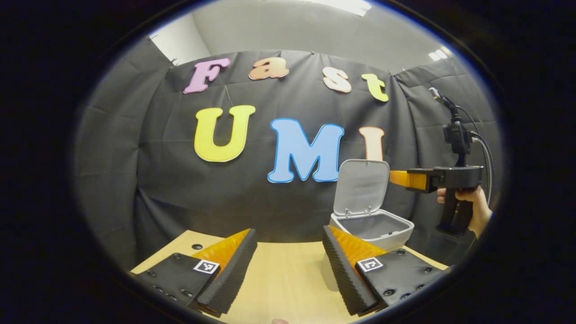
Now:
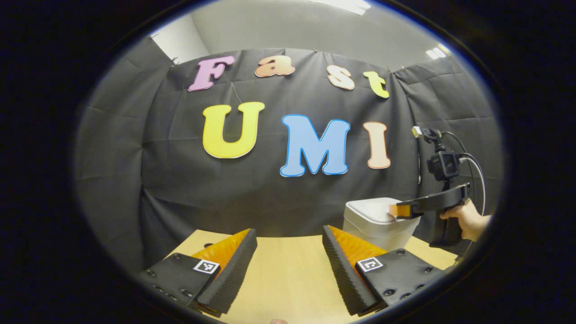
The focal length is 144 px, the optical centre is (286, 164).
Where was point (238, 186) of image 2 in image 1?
[226, 189]
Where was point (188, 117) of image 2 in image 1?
[182, 119]
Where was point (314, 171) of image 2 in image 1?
[303, 177]
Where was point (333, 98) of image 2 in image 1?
[327, 101]
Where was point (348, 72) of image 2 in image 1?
[345, 74]
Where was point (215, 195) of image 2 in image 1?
[204, 198]
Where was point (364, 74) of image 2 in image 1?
[362, 76]
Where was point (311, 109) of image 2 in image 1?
[303, 113]
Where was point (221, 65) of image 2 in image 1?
[216, 67]
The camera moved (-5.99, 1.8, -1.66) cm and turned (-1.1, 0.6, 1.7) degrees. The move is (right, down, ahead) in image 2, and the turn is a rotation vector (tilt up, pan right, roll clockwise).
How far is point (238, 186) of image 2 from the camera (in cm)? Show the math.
In image 1: (226, 189)
Lens distortion: too large to triangulate
Depth by eye ≈ 66.0 cm
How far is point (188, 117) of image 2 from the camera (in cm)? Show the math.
In image 1: (182, 119)
Lens distortion: too large to triangulate
Depth by eye ≈ 63.8 cm
